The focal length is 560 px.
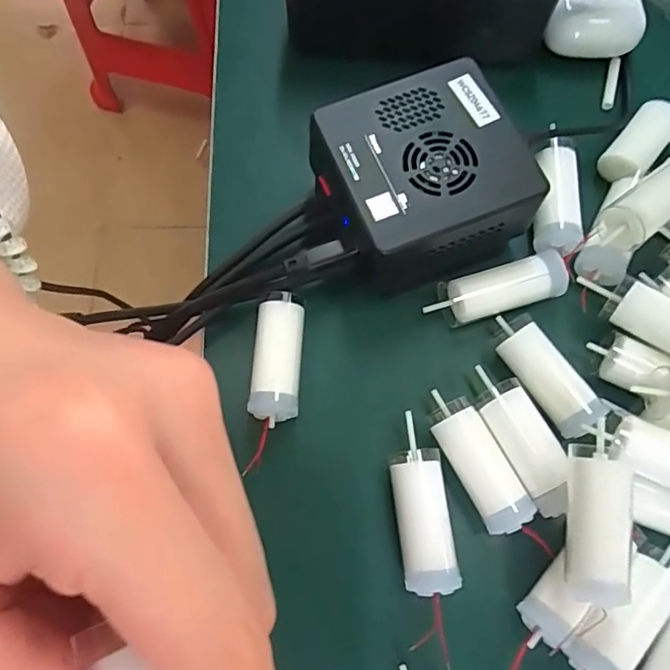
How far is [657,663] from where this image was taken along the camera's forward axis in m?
0.205

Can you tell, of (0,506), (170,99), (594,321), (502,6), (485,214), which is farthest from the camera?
(170,99)

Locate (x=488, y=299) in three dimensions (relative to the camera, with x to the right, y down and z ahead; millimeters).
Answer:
(67, -16, 247)

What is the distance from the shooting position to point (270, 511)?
0.243 meters

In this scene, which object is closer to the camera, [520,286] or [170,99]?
[520,286]

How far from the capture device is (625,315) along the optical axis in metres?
0.240

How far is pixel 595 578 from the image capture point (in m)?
0.188

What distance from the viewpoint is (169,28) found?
1.364 meters

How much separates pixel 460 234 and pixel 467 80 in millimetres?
69

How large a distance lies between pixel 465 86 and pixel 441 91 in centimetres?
1.1

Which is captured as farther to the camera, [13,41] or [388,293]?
[13,41]

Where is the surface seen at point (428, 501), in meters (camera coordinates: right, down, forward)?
(0.036, 0.065, 0.217)

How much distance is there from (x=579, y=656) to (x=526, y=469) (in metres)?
0.067

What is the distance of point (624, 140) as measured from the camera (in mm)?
273

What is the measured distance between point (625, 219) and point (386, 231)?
100mm

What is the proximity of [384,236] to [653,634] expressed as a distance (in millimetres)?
177

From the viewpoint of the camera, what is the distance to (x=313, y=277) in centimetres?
26.0

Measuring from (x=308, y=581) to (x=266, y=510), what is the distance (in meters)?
0.034

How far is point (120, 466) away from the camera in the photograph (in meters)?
0.078

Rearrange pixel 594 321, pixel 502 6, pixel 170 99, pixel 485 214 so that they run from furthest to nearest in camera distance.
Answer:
pixel 170 99 > pixel 502 6 > pixel 594 321 > pixel 485 214

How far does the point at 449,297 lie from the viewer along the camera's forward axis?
0.249 metres

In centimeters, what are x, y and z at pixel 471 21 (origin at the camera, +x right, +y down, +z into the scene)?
(6.7, -15.4, 28.0)
